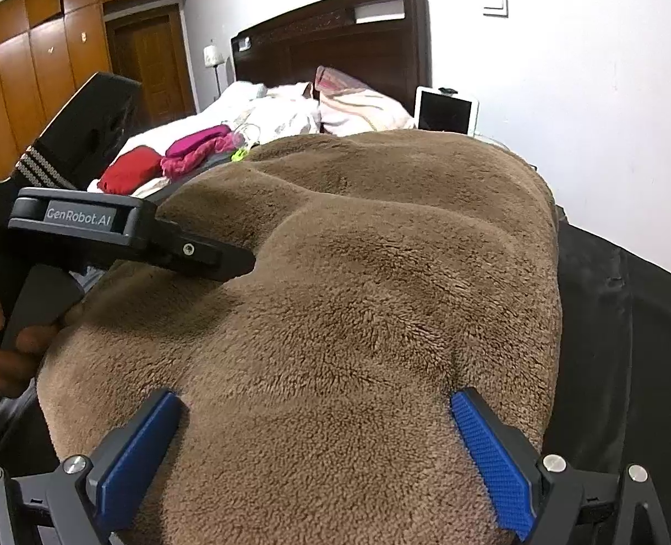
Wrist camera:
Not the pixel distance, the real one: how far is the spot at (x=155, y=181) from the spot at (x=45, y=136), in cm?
Approximately 103.4 centimeters
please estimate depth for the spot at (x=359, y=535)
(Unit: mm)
Approximately 64 millimeters
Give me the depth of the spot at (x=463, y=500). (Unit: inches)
Approximately 2.8 inches
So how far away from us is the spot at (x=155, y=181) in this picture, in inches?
Approximately 39.4 inches
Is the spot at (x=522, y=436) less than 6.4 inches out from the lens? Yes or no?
Yes
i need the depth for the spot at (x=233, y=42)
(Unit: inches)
Approximately 75.9 inches
